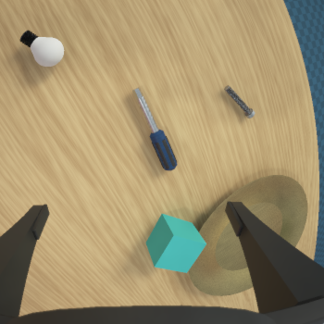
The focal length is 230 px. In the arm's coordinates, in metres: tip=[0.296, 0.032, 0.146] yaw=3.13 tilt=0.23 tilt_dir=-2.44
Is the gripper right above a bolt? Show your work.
Bolt: at (240, 102)
Where the gripper would land: (107, 130)
Offset right in the picture ≈ 0.151 m
Offset up in the picture ≈ 0.034 m
Picture right, in the arm's axes = (cos(yaw), sin(yaw)) = (cos(3.13), sin(3.13)) = (-1.000, 0.012)
Picture up, in the arm's axes = (-sin(yaw), cos(yaw)) = (-0.012, -1.000)
Move = offset right × picture right + offset up × picture up = 0.151 × (-1.000, 0.012) + 0.034 × (-0.012, -1.000) = (-0.151, -0.032) m
New position = tip + move = (0.296, 0.032) + (-0.151, -0.032) = (0.145, 0.000) m
Distance to move = √((-0.151)² + (-0.032)²) = 0.154 m
Lined up (within 0.02 m)? 0.154 ≥ 0.02, so no
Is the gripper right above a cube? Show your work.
Cube: at (174, 243)
Where the gripper would land: (107, 130)
Offset right in the picture ≈ 0.063 m
Offset up in the picture ≈ -0.119 m
Picture right, in the arm's axes = (cos(yaw), sin(yaw)) = (cos(3.13), sin(3.13)) = (-1.000, 0.012)
Picture up, in the arm's axes = (-sin(yaw), cos(yaw)) = (-0.012, -1.000)
Move = offset right × picture right + offset up × picture up = 0.063 × (-1.000, 0.012) + (-0.119) × (-0.012, -1.000) = (-0.062, 0.120) m
New position = tip + move = (0.296, 0.032) + (-0.062, 0.120) = (0.234, 0.152) m
Distance to move = √((-0.062)² + 0.120²) = 0.135 m
Lined up (within 0.02 m)? 0.135 ≥ 0.02, so no
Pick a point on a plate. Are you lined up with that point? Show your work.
Plate: at (222, 243)
Where the gripper would land: (107, 130)
Offset right in the picture ≈ 0.161 m
Offset up in the picture ≈ -0.172 m
Picture right, in the arm's axes = (cos(yaw), sin(yaw)) = (cos(3.13), sin(3.13)) = (-1.000, 0.012)
Picture up, in the arm's axes = (-sin(yaw), cos(yaw)) = (-0.012, -1.000)
Move = offset right × picture right + offset up × picture up = 0.161 × (-1.000, 0.012) + (-0.172) × (-0.012, -1.000) = (-0.159, 0.174) m
New position = tip + move = (0.296, 0.032) + (-0.159, 0.174) = (0.137, 0.206) m
Distance to move = √((-0.159)² + 0.174²) = 0.236 m
Lined up (within 0.02 m)? 0.236 ≥ 0.02, so no
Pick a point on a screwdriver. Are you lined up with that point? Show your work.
Screwdriver: at (156, 135)
Where the gripper would land: (107, 130)
Offset right in the picture ≈ 0.048 m
Offset up in the picture ≈ -0.004 m
Picture right, in the arm's axes = (cos(yaw), sin(yaw)) = (cos(3.13), sin(3.13)) = (-1.000, 0.012)
Picture up, in the arm's axes = (-sin(yaw), cos(yaw)) = (-0.012, -1.000)
Move = offset right × picture right + offset up × picture up = 0.048 × (-1.000, 0.012) + (-0.004) × (-0.012, -1.000) = (-0.048, 0.005) m
New position = tip + move = (0.296, 0.032) + (-0.048, 0.005) = (0.248, 0.037) m
Distance to move = √((-0.048)² + 0.005²) = 0.048 m
Lined up (within 0.02 m)? 0.048 ≥ 0.02, so no
